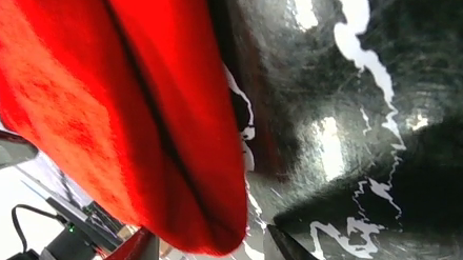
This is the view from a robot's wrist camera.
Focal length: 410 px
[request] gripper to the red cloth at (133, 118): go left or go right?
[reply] left
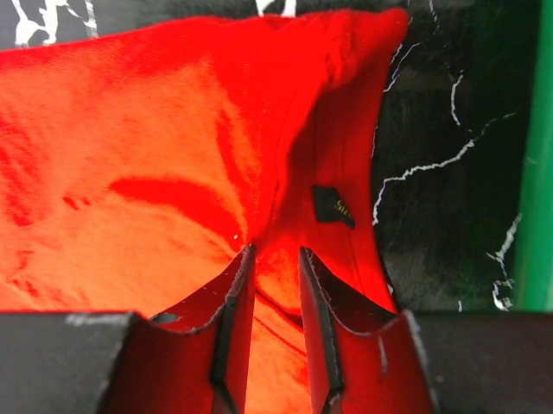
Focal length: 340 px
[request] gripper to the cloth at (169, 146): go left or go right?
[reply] left
